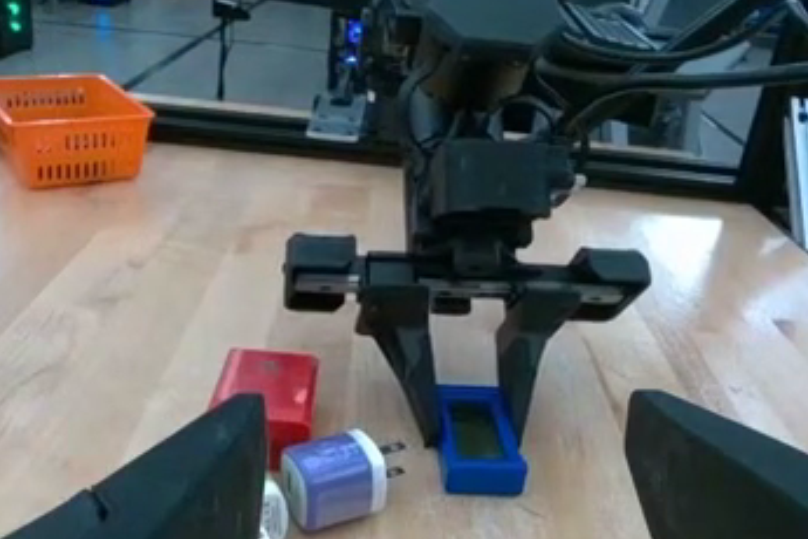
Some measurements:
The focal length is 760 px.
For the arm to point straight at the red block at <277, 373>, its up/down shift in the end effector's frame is 0.11 m down.
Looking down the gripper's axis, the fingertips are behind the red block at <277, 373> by 0.22 m.
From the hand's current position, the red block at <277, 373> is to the left.
